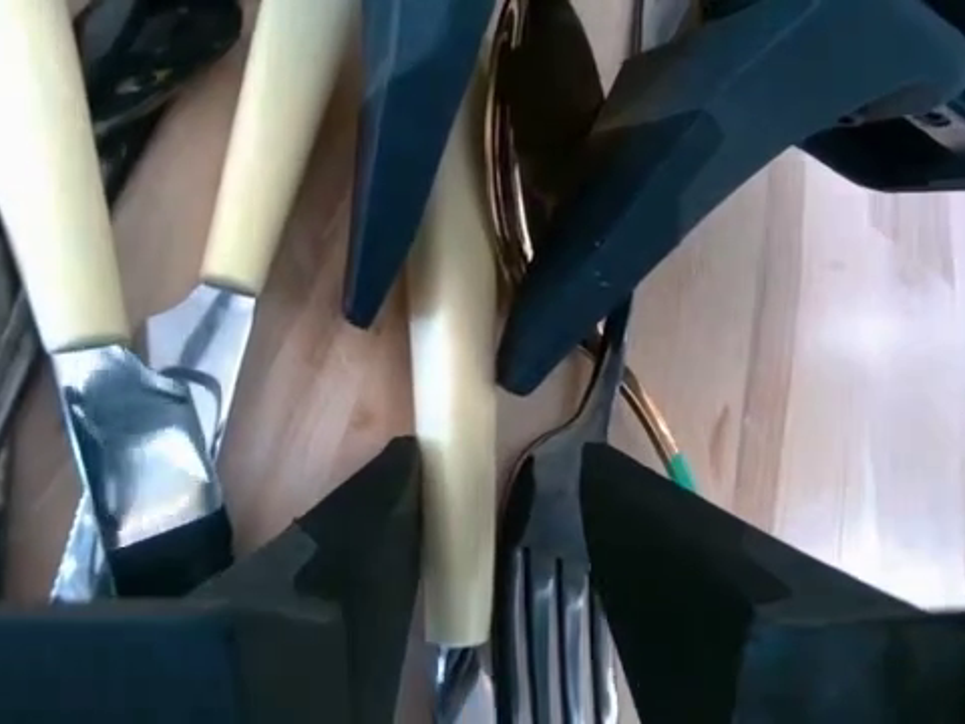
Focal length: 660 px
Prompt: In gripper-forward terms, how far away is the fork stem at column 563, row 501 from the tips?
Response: Approximately 7 mm.

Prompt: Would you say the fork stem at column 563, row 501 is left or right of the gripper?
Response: Right, judging by the image.

